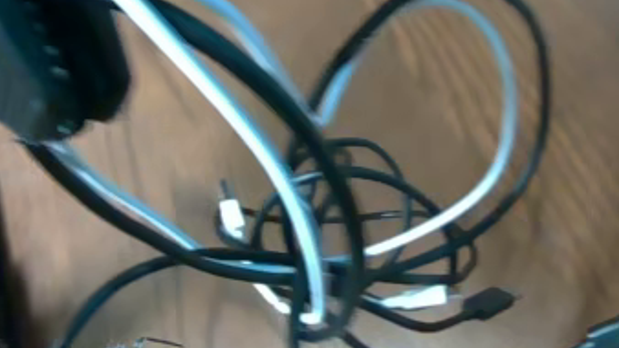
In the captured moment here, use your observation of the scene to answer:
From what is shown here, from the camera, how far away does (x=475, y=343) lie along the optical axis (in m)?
0.38

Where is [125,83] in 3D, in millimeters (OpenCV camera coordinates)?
(-32, -16, 114)

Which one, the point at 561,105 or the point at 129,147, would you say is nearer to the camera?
the point at 561,105

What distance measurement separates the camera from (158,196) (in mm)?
534

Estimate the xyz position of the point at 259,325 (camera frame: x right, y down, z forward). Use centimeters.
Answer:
(-3.5, 11.1, 44.3)

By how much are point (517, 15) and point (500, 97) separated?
82 mm

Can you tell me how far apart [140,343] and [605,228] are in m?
0.35

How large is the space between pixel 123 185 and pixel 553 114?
1.217 ft

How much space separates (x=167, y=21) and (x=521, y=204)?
1.146 feet

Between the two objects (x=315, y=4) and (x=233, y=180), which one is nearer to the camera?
(x=233, y=180)

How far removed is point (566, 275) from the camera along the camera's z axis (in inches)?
14.60

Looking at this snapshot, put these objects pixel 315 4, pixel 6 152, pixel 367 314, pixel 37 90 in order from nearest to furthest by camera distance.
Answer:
1. pixel 37 90
2. pixel 367 314
3. pixel 315 4
4. pixel 6 152

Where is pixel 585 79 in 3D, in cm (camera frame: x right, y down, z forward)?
(21.0, -7.3, 42.9)

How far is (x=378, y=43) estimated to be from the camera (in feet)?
1.71

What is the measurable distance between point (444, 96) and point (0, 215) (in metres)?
0.42

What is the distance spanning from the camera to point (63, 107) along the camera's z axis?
107 mm

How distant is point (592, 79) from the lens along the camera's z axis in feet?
1.40

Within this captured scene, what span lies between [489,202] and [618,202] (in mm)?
88

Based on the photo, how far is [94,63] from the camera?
0.361 feet

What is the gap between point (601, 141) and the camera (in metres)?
0.40

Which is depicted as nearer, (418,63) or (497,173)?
(497,173)

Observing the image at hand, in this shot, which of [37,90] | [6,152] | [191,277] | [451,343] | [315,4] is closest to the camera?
[37,90]

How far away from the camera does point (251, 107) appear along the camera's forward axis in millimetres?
540
